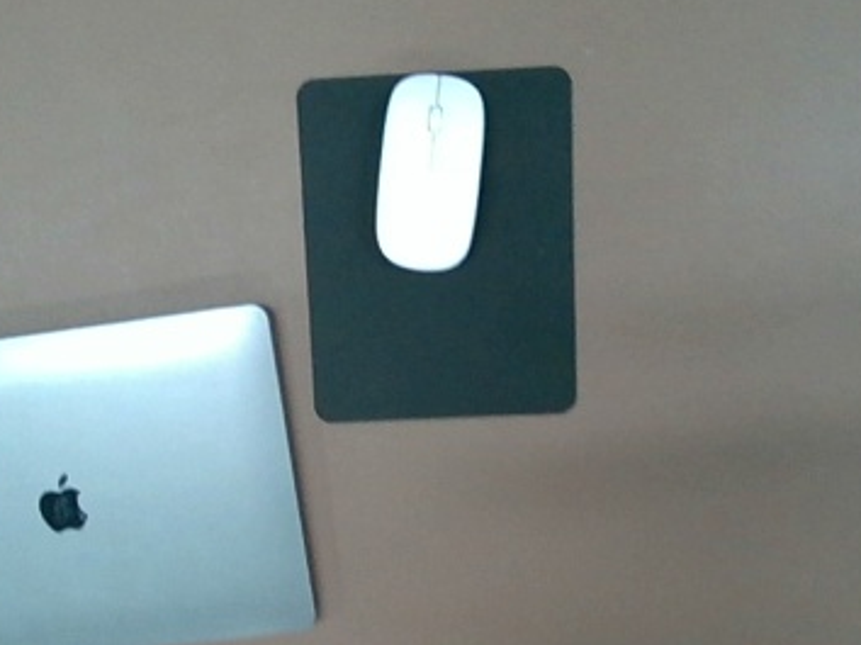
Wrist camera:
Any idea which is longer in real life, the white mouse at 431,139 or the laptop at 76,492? The laptop.
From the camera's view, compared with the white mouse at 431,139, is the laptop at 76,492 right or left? Left.
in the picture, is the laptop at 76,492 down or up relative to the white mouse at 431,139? Down.
